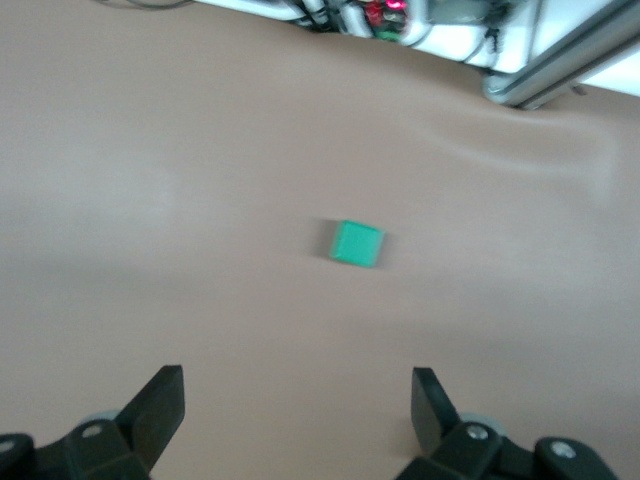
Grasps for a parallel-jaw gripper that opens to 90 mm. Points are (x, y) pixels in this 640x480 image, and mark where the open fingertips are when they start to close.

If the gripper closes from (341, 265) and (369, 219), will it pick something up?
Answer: Yes

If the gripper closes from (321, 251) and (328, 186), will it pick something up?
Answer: No

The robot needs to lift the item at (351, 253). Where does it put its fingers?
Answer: [[328, 236], [381, 249]]

